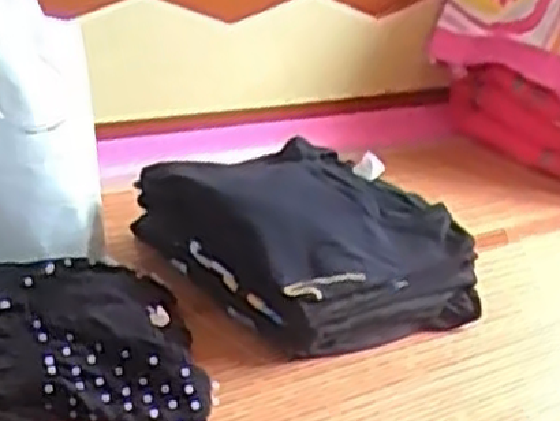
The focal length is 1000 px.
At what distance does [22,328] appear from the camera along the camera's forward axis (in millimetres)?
909

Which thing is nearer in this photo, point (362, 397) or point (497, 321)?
point (362, 397)

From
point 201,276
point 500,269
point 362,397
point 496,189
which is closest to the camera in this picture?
point 362,397

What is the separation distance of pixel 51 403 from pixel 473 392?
41.3 cm

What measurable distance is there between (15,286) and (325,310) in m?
0.307

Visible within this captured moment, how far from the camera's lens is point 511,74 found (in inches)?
66.56

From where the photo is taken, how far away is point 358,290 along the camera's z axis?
1011 mm

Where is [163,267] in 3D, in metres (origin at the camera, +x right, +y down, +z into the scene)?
(-0.136, 0.066, 1.170)

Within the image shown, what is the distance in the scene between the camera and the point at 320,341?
991 millimetres

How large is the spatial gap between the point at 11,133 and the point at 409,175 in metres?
0.776

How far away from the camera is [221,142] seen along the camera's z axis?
157.5 centimetres

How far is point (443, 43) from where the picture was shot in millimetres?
1737

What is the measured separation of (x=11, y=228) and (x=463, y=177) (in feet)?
2.774

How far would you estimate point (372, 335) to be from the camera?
103.0cm

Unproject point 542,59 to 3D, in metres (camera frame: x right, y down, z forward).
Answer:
(0.424, -0.243, 1.610)

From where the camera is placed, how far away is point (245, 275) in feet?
3.389

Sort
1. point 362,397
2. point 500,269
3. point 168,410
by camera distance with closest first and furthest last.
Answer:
point 168,410 → point 362,397 → point 500,269

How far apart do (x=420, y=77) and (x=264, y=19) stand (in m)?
0.378

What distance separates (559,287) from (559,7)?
21.08 inches

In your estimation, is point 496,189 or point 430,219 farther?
point 496,189

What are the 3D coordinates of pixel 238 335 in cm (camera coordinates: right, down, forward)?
(-4.2, 12.6, 100.8)

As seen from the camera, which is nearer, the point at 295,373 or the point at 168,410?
the point at 168,410

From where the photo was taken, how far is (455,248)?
1.102 metres
